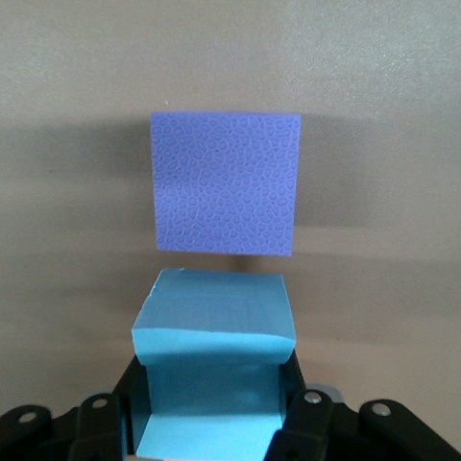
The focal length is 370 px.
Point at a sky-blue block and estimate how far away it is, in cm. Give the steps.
Location: (213, 333)
Edges: (143, 363), (279, 365)
Apparent size = √((279 − 143)² + (365 − 363)²) = 136 px
Physical size ≈ 5.2 cm
Depth = focal length × physical size ÷ apparent size = 370 × 5.2 ÷ 136 = 14.1 cm
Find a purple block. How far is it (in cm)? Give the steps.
Location: (224, 165)
Edges: (154, 181), (295, 184)
Apparent size = √((295 − 154)² + (184 − 181)²) = 141 px
Physical size ≈ 6.0 cm
Depth = focal length × physical size ÷ apparent size = 370 × 6.0 ÷ 141 = 15.7 cm
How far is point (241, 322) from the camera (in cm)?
13.9
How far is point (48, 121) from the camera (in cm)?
21.6
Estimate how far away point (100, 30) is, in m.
0.197
